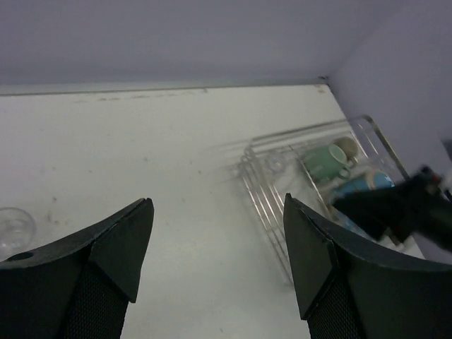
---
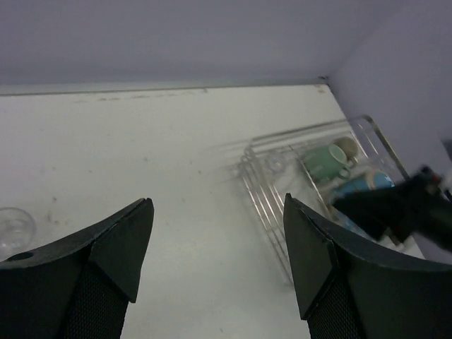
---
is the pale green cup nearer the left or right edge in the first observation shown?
right
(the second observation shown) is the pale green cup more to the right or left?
right
